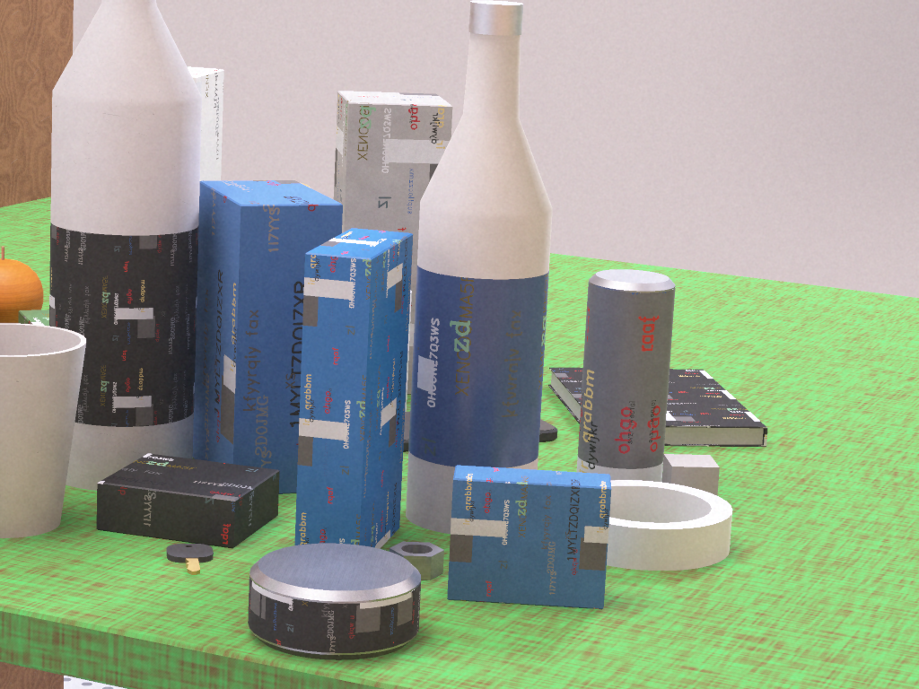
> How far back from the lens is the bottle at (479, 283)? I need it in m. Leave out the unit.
1.32
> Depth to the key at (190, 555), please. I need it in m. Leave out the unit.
1.27
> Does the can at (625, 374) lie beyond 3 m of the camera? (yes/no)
no
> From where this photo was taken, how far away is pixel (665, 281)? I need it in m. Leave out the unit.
1.42
